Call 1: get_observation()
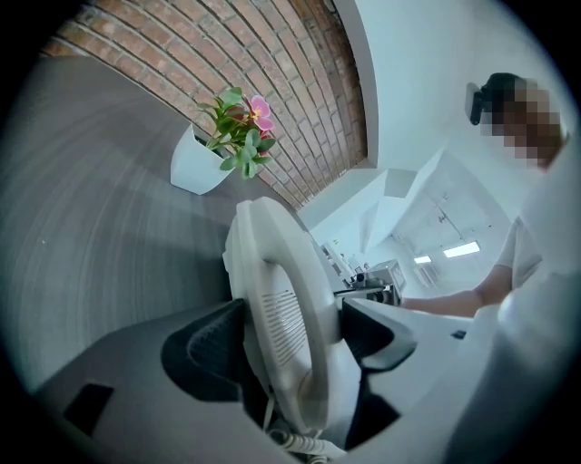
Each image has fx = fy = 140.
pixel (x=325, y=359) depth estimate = 8 cm
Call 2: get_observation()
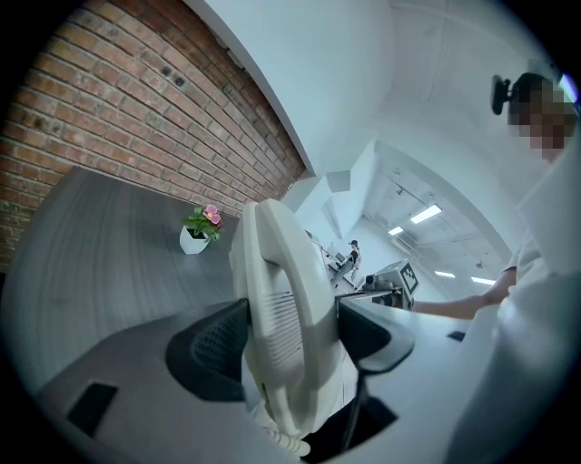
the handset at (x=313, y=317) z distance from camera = 9 cm
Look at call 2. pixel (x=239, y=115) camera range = 52 cm
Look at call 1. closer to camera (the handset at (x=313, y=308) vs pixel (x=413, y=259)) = the handset at (x=313, y=308)
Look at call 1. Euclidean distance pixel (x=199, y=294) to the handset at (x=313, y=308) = 9 cm
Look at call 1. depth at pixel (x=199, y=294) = 10 cm
